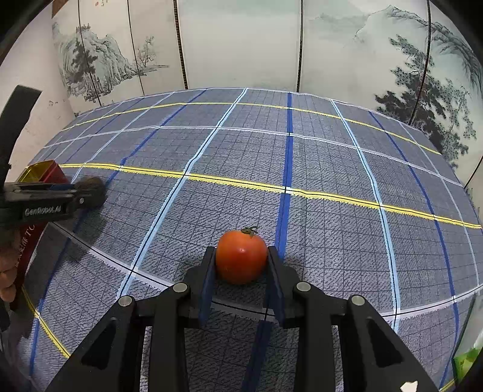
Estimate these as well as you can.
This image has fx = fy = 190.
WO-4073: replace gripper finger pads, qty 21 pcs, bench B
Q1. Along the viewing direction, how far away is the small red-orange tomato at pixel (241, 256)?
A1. 0.100 meters

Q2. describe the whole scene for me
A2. A round red-orange item with a green stem sits between two dark gripper fingers on a dark cloth with blue, white and yellow stripes. Another dark gripper comes in from the left, near a red object at the edge. Behind the table is a pale panelled backdrop painted with trees and rocky hills.

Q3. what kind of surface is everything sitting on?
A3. dark woven cloth or mat with blue and yellow stripes

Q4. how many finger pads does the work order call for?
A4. 21 pcs

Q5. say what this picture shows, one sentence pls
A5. A dark gripper is reaching toward a round red-orange fruit or vegetable on a striped dark cloth.

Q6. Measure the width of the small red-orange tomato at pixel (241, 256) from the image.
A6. 0.031 meters

